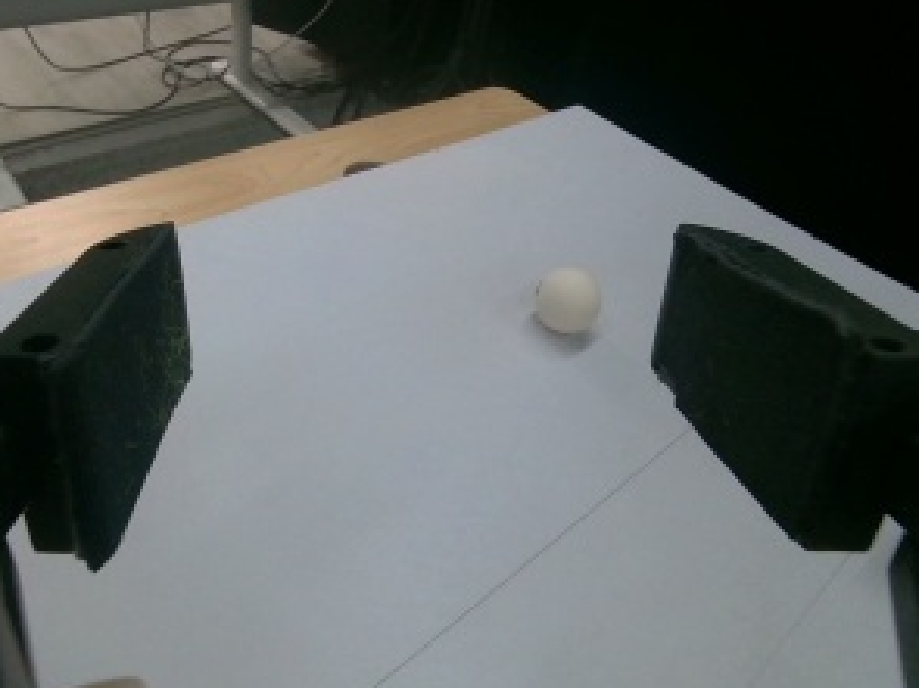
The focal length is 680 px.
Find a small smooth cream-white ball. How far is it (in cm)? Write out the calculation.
Location: (571, 287)
Opposite edges: (568, 266), (568, 331)
Size in pixels = 331 − 266 = 65 px
True size ≈ 3.9 cm
Depth = focal length × true size ÷ size in pixels = 680 × 3.9 ÷ 65 = 40.8 cm
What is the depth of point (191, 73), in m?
2.16
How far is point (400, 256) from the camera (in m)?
0.45
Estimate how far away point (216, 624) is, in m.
0.26
